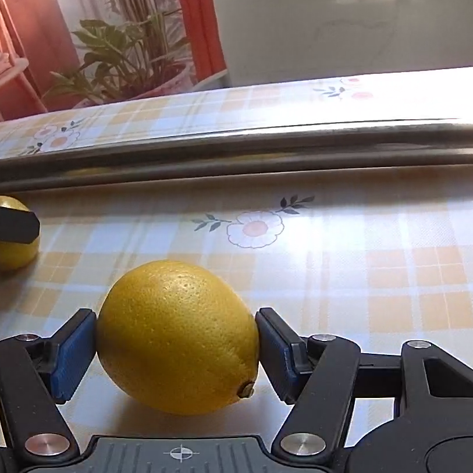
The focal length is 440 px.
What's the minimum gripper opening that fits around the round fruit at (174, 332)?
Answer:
4.8cm.
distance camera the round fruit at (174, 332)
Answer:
11.8cm.
